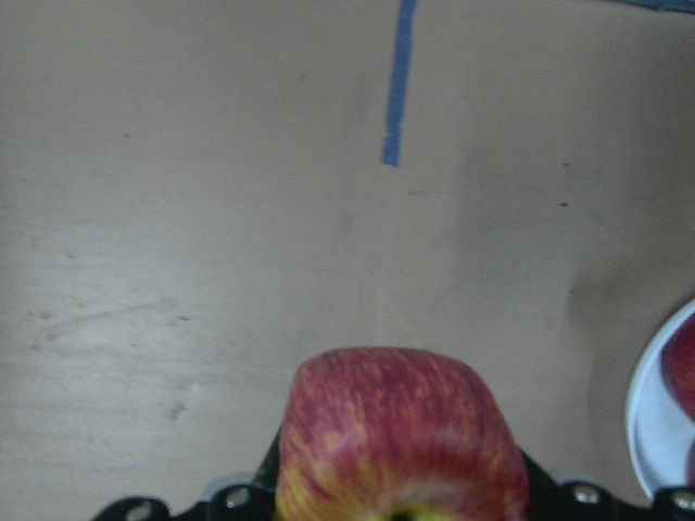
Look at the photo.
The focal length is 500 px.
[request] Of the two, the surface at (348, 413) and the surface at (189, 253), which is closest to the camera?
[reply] surface at (348, 413)
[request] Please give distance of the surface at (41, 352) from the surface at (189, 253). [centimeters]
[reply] 11.0
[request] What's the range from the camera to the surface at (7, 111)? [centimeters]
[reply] 28.1
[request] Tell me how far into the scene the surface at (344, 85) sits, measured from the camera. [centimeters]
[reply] 28.8
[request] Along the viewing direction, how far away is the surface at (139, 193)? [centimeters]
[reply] 29.2
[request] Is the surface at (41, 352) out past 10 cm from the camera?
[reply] yes
